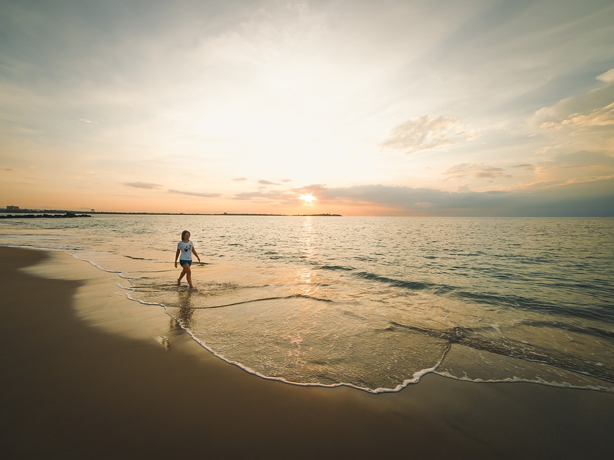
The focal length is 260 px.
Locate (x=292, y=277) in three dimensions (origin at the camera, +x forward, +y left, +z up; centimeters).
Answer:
(1551, 90, -290)

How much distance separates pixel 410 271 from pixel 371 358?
44.0ft

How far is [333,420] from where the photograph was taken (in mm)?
4110

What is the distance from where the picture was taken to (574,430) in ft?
14.3

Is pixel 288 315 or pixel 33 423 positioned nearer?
pixel 33 423

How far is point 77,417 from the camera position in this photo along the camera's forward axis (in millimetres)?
3650

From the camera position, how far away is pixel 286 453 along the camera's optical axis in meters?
3.40

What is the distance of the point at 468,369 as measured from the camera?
6166 mm

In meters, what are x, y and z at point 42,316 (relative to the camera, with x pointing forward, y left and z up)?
(7.48, 8.01, -2.64)

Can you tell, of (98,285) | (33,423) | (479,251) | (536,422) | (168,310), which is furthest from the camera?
(479,251)

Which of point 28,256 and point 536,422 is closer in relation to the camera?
point 536,422

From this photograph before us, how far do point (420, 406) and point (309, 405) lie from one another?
1949 mm

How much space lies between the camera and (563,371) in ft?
20.8

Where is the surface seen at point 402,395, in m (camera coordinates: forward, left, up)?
(4.94, -1.77, -3.11)

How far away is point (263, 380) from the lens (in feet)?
16.7

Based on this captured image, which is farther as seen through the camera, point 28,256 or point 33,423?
point 28,256

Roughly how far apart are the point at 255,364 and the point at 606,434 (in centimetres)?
599

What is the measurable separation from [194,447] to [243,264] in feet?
54.4

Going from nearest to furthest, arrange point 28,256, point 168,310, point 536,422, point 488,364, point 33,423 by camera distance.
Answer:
point 33,423 < point 536,422 < point 488,364 < point 168,310 < point 28,256

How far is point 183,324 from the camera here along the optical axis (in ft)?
25.1

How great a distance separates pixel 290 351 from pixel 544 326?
906cm

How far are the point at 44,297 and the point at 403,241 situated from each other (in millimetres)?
41475

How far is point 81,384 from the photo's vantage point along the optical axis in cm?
443
